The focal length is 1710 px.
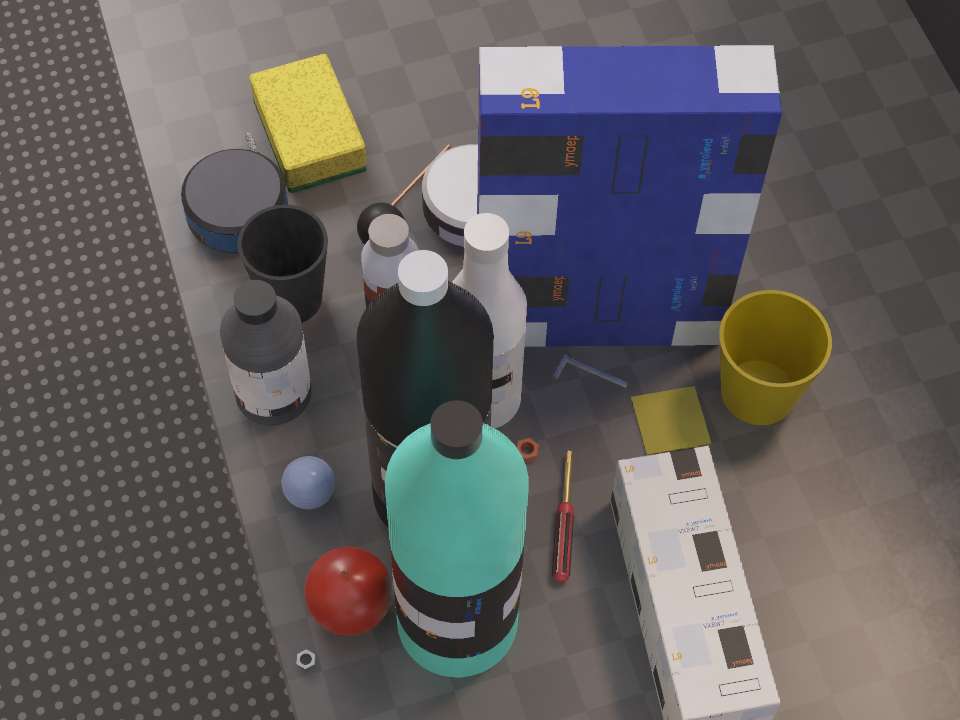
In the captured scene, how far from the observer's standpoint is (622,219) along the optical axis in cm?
120.4

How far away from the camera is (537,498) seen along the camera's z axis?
1294 mm

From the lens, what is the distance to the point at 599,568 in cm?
126.6

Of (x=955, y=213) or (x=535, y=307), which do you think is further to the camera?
(x=955, y=213)

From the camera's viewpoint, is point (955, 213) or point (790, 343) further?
point (955, 213)

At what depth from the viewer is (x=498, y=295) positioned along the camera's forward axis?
1.18 m

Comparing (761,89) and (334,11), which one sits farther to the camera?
(334,11)

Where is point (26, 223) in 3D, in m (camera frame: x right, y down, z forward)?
(-0.606, -0.182, 2.283)

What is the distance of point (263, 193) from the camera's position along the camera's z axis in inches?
54.61

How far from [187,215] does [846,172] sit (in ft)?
1.81

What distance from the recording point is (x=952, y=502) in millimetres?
1296

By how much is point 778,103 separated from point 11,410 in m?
1.32

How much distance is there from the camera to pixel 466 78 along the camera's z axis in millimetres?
1492

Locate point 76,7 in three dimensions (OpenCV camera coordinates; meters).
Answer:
(-0.583, -0.509, 2.468)

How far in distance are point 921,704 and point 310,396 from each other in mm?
510

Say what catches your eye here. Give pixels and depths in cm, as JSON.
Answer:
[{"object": "cup", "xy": [287, 253], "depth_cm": 136.5}, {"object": "hex key", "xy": [586, 368], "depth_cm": 134.5}]

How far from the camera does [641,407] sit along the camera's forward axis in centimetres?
133.1

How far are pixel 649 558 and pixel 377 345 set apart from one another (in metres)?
0.27
